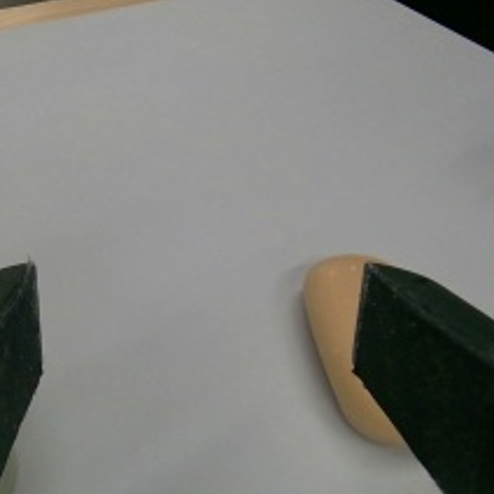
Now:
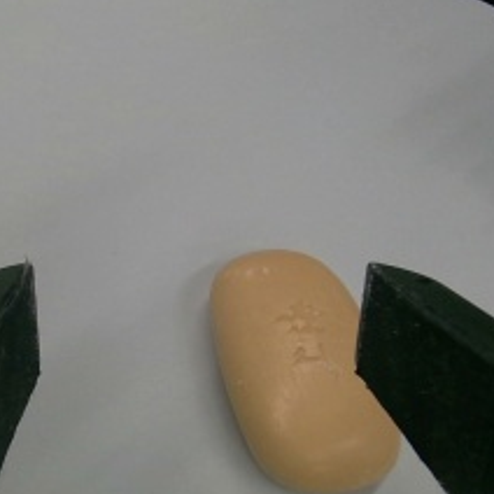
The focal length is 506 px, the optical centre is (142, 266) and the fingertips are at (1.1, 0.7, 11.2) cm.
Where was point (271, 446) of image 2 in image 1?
[357, 404]
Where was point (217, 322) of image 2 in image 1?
[311, 307]
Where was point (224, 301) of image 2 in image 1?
[317, 291]
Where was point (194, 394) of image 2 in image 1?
[290, 364]
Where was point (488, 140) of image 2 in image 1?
out of view
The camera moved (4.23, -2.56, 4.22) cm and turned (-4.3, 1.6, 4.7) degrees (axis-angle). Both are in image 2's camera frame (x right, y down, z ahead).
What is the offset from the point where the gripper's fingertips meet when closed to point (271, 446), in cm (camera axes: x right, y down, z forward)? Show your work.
Same point in image 1: (357, 404)
Lens distortion: small
Without the rotation = (357, 404) rotated by (4.3, -1.6, -4.7) degrees = (346, 346)
Disparity in y = 346 - 446 = -100 px
Pixels from centre = 346 - 266 = 80 px
Depth = (focal length × move down - pixels from centre × move ahead) / disparity = (506 × (-2.56) - 80 × 4.22) / (-100) = (-1295.36 - 337.6) / (-100) = -1632.96 / (-100) = 16.3 cm
Right of the camera = (x - centre x) × depth / focal length = (271 - 142) × 16.3 / 506 = 4.2 cm
Down from the camera = (y - centre y) × depth / focal length = (446 - 266) × 16.3 / 506 = 5.8 cm
Offset = (right, down, depth) - fingertips = (4.2, 5.8, 16.3) - (1.1, 0.7, 11.2) = (3.1, 5.1, 5.1) cm
Would the fingertips close on that exact spot? no
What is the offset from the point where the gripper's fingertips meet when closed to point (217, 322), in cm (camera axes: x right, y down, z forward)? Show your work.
Same point in image 1: (311, 307)
Lens distortion: small
Without the rotation = (311, 307) rotated by (4.3, -1.6, -4.7) degrees = (296, 256)
Disparity in x = 296 - 217 = 79 px
Pixels from centre = 296 - 142 = 154 px
Depth = (focal length × move right - pixels from centre × move ahead) / disparity = (506 × 4.23 - 154 × 4.22) / 79 = (2140.38 - 649.88) / 79 = 1490.5 / 79 = 18.9 cm
Right of the camera = (x - centre x) × depth / focal length = (217 - 142) × 18.9 / 506 = 2.8 cm
Down from the camera = (y - centre y) × depth / focal length = (322 - 266) × 18.9 / 506 = 2.1 cm
Offset = (right, down, depth) - fingertips = (2.8, 2.1, 18.9) - (1.1, 0.7, 11.2) = (1.7, 1.4, 7.7) cm
Would the fingertips close on that exact spot? no
